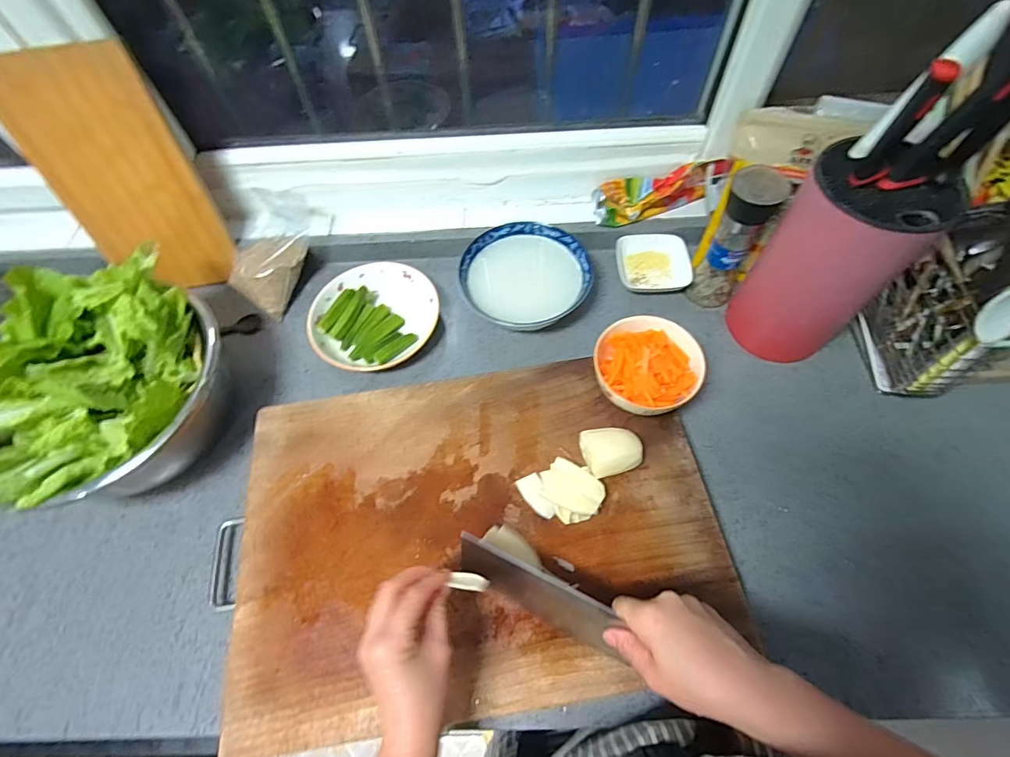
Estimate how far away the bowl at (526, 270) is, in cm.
64.6
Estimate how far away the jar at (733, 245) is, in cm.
56.6
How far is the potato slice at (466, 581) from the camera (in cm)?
38.2
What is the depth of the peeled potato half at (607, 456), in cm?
49.9
